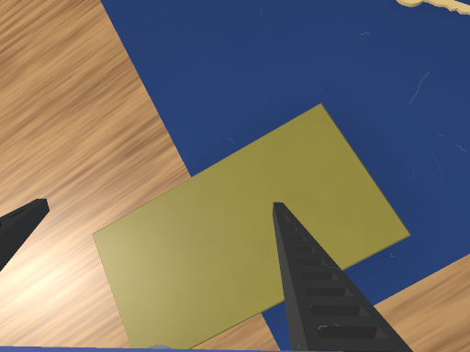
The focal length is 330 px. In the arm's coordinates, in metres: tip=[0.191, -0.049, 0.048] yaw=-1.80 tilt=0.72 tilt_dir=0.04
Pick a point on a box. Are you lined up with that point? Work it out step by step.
Box: pixel (227, 234)
Spot straight below the gripper: (223, 225)
Error right in the picture ~ 0.002 m
Error up in the picture ~ -0.005 m
Picture right, in the arm's axes = (cos(yaw), sin(yaw)) = (cos(-1.80), sin(-1.80)) = (-0.227, -0.974)
Picture up, in the arm's axes = (-sin(yaw), cos(yaw)) = (0.974, -0.227)
Move = error right * picture right + error up * picture up = 0.002 * (-0.227, -0.974) + (-0.005) * (0.974, -0.227) = (-0.005, -0.001) m
Target = tip + move = (0.191, -0.049) + (-0.005, -0.001) = (0.186, -0.050) m
Length of the move = sqrt((-0.005)**2 + (-0.001)**2) = 0.005 m
Lined up (within 0.02 m)? 0.005 < 0.02, so yes
